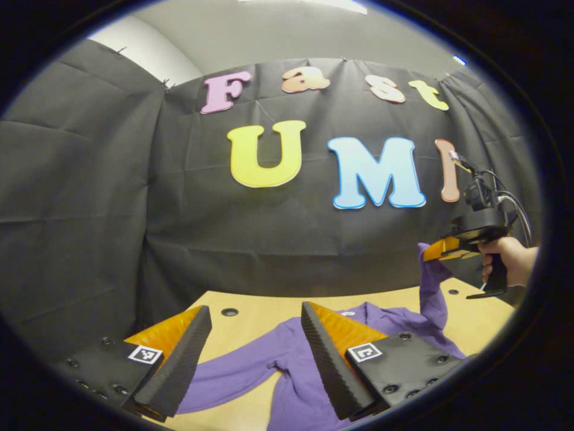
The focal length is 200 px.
how far away is the wooden table @ (256, 315) from the camera in this shot
Give it in inches. Round it. Just the number.
Answer: 21
how far away is point (150, 126) from the camera in this shot
Give it in inches. Round it. Just the number.
Answer: 36
how far away is point (326, 169) from the camera in this shot
Give it in inches. Round it. Just the number.
Answer: 30
how far away is point (321, 96) from the camera in this shot
Give it in inches. Round it. Just the number.
Answer: 31
how far away is point (226, 216) from the camera in this shot
Give it in inches. Round it. Just the number.
Answer: 32
how far away is point (393, 132) from the camera in this shot
Give it in inches. Round it. Just the number.
Answer: 29
